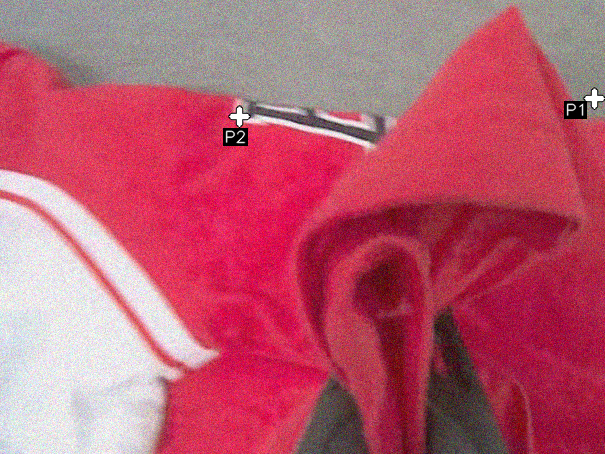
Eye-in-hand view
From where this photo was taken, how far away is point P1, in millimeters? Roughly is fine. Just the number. 181
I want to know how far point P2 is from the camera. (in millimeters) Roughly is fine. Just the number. 197
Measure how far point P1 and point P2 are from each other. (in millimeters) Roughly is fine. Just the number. 128
